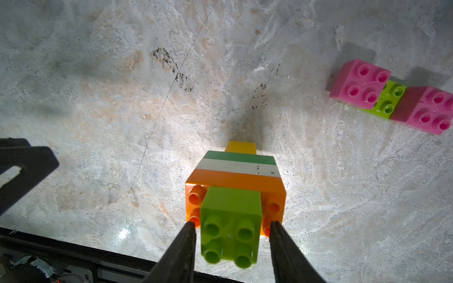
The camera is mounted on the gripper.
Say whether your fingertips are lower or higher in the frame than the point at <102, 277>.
Higher.
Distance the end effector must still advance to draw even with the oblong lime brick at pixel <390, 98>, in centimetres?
9.6 centimetres.
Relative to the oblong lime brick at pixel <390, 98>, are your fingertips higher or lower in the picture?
Lower.
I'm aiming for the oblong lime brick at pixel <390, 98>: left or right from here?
Right.
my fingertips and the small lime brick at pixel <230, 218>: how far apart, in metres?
0.021 metres.
